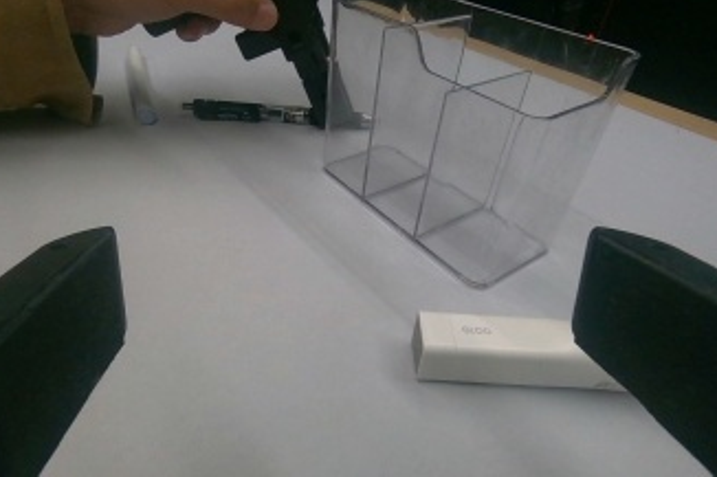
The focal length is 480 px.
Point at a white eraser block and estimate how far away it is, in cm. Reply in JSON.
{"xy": [480, 350], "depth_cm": 16.8}
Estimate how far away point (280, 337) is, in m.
0.194
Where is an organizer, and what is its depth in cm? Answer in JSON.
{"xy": [473, 146], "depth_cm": 19.2}
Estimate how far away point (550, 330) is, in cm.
17.5
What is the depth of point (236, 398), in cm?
17.2
